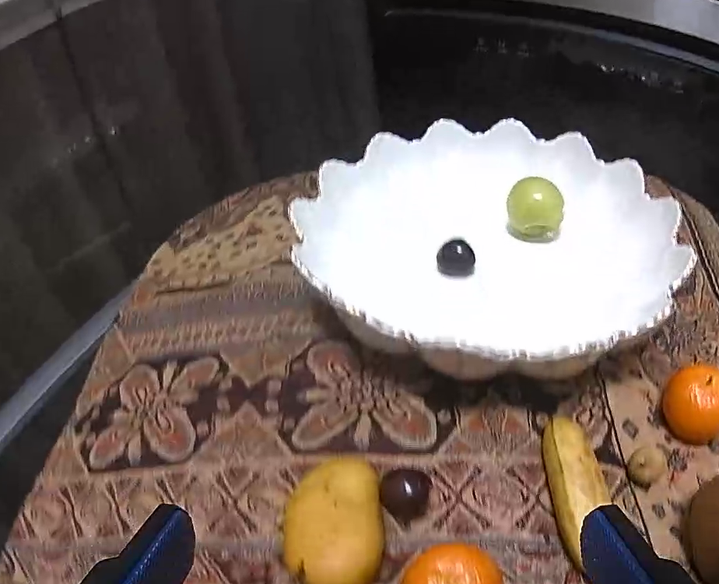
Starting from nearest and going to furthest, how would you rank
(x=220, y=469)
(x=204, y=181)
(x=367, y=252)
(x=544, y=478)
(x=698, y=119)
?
(x=544, y=478), (x=220, y=469), (x=367, y=252), (x=698, y=119), (x=204, y=181)

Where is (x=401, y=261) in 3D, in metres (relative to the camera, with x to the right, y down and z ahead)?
(0.033, -0.024, 0.374)

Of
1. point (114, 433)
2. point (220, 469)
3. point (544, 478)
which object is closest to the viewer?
point (544, 478)

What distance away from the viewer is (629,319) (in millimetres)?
276

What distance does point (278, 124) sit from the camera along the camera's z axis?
0.620 metres

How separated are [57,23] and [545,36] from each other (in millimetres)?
518

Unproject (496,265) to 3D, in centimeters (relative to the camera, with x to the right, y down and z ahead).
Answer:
(10.5, -2.3, 36.1)

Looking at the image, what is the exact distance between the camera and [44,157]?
37.7 centimetres

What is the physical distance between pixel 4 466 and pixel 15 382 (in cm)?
9.8

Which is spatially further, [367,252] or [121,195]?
[121,195]

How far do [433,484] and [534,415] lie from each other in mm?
76

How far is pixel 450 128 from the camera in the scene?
1.389ft

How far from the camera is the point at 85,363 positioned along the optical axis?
47.5 centimetres

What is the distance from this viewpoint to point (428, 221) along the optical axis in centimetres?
40.2

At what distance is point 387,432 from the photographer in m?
0.268

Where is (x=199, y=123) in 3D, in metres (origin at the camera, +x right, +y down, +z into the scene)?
(-0.187, -0.203, 0.518)

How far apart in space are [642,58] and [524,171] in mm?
230

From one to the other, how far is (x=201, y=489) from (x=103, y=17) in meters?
0.441

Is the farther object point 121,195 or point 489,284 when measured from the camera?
point 121,195

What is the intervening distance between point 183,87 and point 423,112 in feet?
1.122

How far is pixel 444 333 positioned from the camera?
0.315 metres

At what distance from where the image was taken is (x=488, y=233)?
39.0 centimetres
